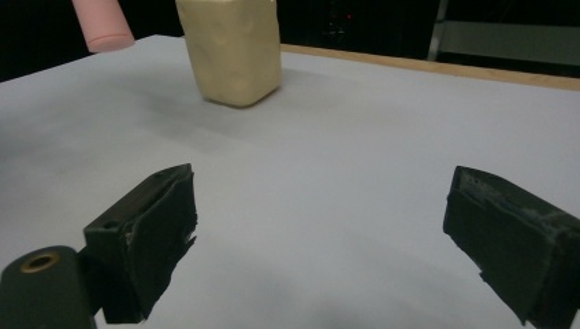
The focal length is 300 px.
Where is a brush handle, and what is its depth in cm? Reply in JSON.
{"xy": [103, 28], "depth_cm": 20.2}
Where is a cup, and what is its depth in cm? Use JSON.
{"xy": [233, 48], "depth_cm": 28.9}
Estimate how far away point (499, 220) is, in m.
0.072
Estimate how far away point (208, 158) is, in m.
0.264
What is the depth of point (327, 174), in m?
0.234
